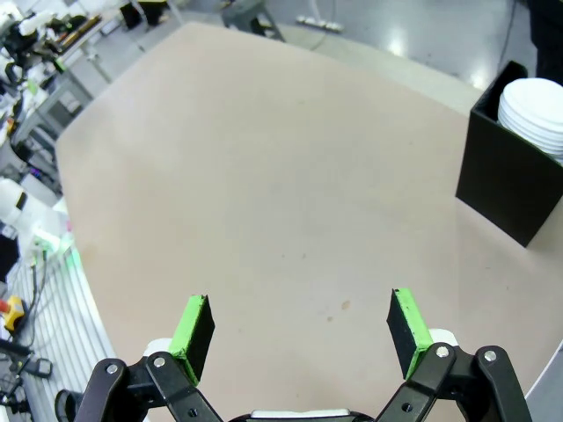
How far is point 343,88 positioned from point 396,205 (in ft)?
0.787

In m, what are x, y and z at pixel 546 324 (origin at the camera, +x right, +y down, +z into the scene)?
(0.282, 0.114, 0.241)

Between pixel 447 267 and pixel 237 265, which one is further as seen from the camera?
pixel 237 265

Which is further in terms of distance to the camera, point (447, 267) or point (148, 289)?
point (148, 289)

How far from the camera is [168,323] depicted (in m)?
0.391

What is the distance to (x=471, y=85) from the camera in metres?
1.514

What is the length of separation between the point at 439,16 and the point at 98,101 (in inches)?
95.70

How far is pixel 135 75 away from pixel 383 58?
5.317 feet

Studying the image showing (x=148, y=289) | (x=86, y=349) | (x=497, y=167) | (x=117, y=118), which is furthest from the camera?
(x=117, y=118)

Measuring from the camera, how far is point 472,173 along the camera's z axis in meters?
0.288

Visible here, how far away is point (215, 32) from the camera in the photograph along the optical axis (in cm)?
78.2

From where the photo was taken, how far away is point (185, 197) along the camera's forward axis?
49.0 cm

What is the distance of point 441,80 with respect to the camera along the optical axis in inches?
63.00

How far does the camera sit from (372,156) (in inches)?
16.32

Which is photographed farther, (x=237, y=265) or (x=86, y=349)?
(x=86, y=349)

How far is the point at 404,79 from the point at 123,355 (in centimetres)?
191.4

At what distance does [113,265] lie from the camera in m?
0.475

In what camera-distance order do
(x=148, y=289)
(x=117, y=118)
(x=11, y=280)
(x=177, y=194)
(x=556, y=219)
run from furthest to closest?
(x=11, y=280) > (x=117, y=118) > (x=177, y=194) > (x=148, y=289) > (x=556, y=219)

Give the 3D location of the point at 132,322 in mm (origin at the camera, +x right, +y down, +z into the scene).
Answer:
(-215, 150, 412)

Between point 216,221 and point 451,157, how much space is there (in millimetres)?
333

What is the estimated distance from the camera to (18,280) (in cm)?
79.4

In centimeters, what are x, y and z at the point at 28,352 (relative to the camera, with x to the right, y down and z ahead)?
(-55.7, 29.5, 49.9)

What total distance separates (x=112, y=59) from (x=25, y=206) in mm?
3727
